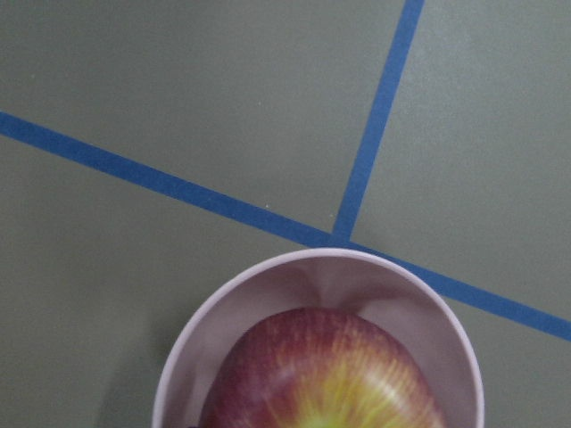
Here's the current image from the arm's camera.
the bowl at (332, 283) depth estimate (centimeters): 19
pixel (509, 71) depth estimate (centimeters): 23
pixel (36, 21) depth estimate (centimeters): 20
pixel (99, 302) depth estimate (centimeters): 19
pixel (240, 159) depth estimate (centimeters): 21
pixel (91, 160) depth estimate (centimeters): 20
